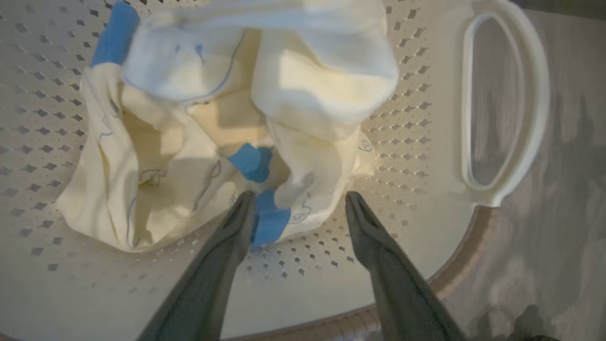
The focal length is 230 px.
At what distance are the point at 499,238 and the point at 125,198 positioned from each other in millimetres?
497

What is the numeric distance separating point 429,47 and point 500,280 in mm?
429

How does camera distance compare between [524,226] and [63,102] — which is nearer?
[63,102]

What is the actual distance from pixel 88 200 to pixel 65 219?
0.084 ft

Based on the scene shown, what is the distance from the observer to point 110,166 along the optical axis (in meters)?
0.142

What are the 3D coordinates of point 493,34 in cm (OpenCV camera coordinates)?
(26.6, -18.1, 30.8)

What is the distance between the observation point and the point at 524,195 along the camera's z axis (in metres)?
0.380

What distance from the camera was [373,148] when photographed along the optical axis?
0.194 meters

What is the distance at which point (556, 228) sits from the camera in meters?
0.384

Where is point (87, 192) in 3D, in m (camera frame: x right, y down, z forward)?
(-0.140, 0.018, 0.147)

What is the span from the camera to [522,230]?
37.9 cm

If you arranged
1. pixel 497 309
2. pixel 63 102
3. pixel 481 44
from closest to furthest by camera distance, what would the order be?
pixel 63 102
pixel 481 44
pixel 497 309

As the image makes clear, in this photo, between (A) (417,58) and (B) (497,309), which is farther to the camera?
(B) (497,309)

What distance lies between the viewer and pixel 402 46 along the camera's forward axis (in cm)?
15.5

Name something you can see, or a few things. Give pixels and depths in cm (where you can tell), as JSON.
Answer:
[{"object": "white basket handle", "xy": [502, 108], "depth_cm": 32.4}, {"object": "clothes", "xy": [307, 94]}]

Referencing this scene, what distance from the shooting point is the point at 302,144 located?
134 mm

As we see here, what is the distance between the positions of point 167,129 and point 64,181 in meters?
0.085

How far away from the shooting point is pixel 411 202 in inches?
6.30
